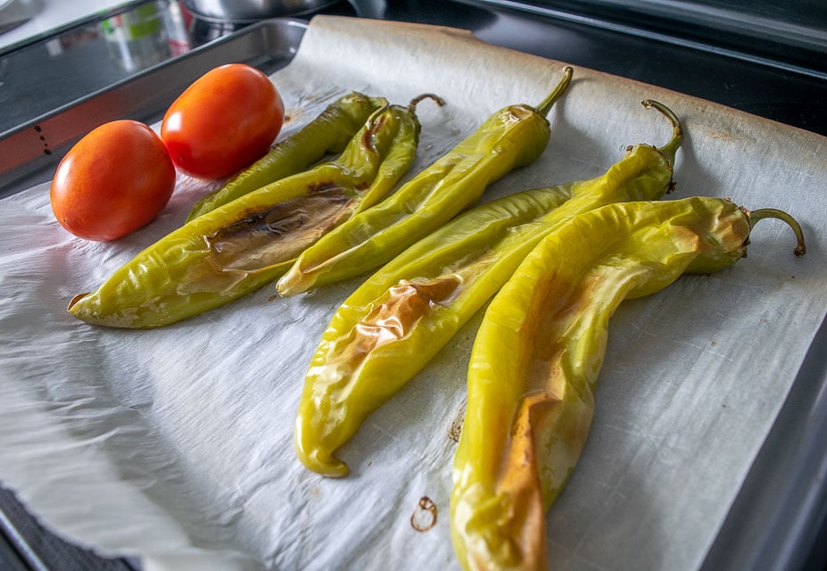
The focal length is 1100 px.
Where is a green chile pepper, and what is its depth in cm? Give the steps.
Location: (445, 296)
Edges: (295, 433), (670, 111)
Span in the image = √((670 - 295)² + (433 - 111)²) = 494 px
Actual span ≈ 18.5 cm
Depth = focal length × actual span / span in the image = 1100 × 18.5 / 494 = 41.2 cm
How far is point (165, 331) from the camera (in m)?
0.432
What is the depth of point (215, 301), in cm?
43.7
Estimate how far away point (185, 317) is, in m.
0.435
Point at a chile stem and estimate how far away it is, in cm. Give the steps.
Location: (675, 128)
Edges: (653, 99), (674, 165)
Span in the image = √((674 - 653)² + (165 - 99)²) = 69 px
Actual span ≈ 2.9 cm
Depth = focal length × actual span / span in the image = 1100 × 2.9 / 69 = 46.2 cm
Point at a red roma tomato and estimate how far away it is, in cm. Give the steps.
Location: (112, 181)
Edges: (61, 224), (162, 141)
Span in the image = √((162 - 61)² + (224 - 141)²) = 131 px
Actual span ≈ 5.5 cm
Depth = focal length × actual span / span in the image = 1100 × 5.5 / 131 = 46.2 cm
